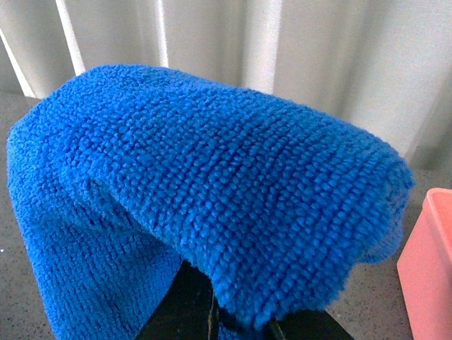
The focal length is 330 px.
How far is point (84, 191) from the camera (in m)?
0.077
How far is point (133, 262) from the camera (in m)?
0.101
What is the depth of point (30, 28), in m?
0.566
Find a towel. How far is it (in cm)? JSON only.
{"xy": [198, 193], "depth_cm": 6.7}
